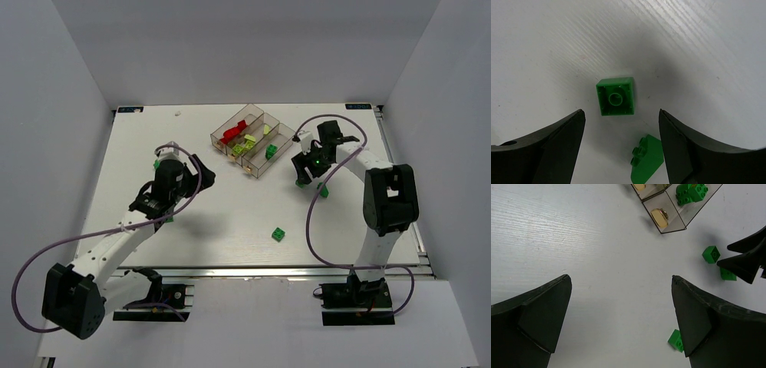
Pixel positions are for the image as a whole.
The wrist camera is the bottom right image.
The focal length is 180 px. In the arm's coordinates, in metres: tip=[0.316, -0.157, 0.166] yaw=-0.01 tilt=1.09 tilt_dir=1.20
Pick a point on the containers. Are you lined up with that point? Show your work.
Containers: pixel (672, 224)
Going straight down, the gripper lands at: (568, 277)
Error right in the picture ≈ 0.174 m
Error up in the picture ≈ 0.097 m
Picture right, in the arm's axes = (cos(yaw), sin(yaw)) = (cos(-0.01), sin(-0.01)) = (1.000, -0.010)
Picture up, in the arm's axes = (-sin(yaw), cos(yaw)) = (0.010, 1.000)
Move = error right × picture right + error up × picture up = 0.174 × (1.000, -0.010) + 0.097 × (0.010, 1.000) = (0.175, 0.095) m
Goal = tip + move = (0.316, -0.157) + (0.175, 0.095) = (0.491, -0.062) m
Distance to move = √(0.175² + 0.095²) = 0.199 m
Lined up (within 0.02 m)? 0.199 ≥ 0.02, so no
